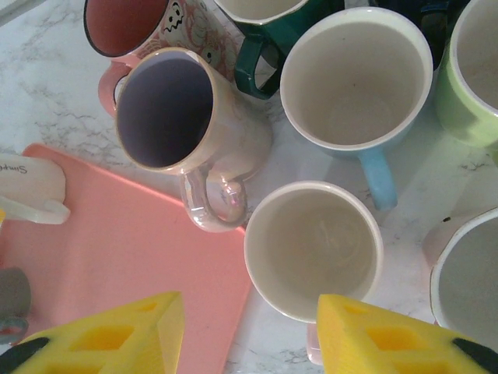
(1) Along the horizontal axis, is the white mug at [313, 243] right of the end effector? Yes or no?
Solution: Yes.
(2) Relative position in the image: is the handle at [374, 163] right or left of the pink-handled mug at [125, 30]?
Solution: Right.
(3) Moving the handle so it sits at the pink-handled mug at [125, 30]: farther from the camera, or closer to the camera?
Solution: Farther.
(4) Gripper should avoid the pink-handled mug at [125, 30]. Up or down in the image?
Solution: Down.
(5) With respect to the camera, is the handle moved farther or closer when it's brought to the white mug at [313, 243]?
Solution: Farther.
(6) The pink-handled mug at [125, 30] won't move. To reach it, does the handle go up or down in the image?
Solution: Up.
